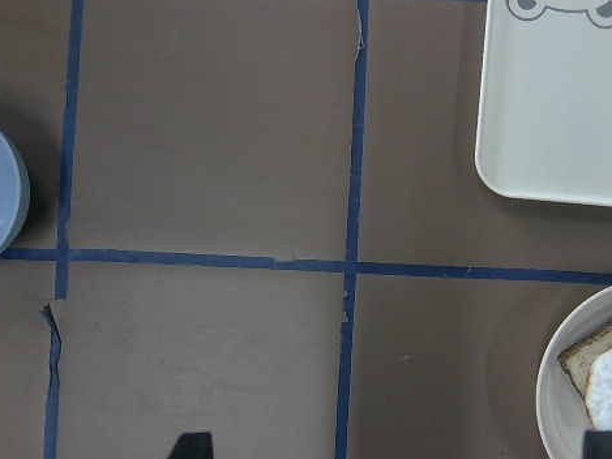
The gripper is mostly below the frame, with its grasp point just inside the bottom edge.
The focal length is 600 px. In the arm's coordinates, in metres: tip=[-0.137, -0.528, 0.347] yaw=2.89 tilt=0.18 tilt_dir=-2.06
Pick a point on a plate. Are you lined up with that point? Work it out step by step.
Plate: at (564, 438)
Spot straight below the gripper: (347, 326)
Error right in the image ~ 0.178 m
Error up in the image ~ -0.097 m
Image right, in the arm's axes = (cos(yaw), sin(yaw)) = (cos(2.89), sin(2.89)) = (-0.969, 0.249)
Image up, in the arm's axes = (-sin(yaw), cos(yaw)) = (-0.249, -0.969)
Move = error right * image right + error up * image up = 0.178 * (-0.969, 0.249) + (-0.097) * (-0.249, -0.969) = (-0.148, 0.138) m
New position = tip + move = (-0.137, -0.528) + (-0.148, 0.138) = (-0.285, -0.390) m
Length of the move = sqrt((-0.148)**2 + 0.138**2) = 0.202 m
Lined up (within 0.02 m)? 0.202 >= 0.02, so no
